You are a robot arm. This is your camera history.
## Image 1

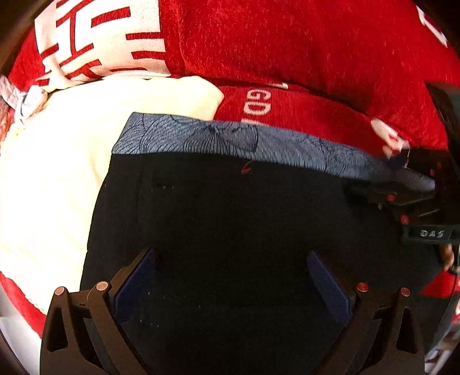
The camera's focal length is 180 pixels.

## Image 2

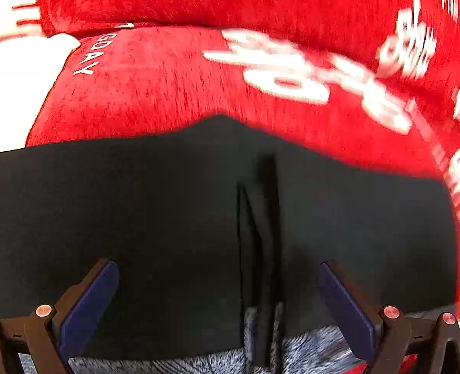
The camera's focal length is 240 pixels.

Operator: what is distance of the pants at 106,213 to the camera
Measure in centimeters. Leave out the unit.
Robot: 14.3
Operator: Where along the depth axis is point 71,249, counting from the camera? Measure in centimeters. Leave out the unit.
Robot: 12.8
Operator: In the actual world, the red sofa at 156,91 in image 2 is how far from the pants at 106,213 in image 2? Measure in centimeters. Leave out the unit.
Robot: 14.7
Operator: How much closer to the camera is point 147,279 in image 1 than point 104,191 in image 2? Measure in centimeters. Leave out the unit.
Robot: 5.4
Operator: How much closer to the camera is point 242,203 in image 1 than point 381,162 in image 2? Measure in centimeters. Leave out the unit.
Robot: 10.9
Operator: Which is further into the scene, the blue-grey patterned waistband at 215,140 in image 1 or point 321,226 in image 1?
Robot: blue-grey patterned waistband at 215,140 in image 1
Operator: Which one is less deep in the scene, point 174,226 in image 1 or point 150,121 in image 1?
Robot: point 174,226 in image 1
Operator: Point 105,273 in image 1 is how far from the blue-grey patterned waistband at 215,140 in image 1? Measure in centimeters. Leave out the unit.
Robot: 15.7
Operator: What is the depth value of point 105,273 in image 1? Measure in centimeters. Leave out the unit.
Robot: 11.6
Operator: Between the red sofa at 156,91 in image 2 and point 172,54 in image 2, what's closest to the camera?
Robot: red sofa at 156,91 in image 2
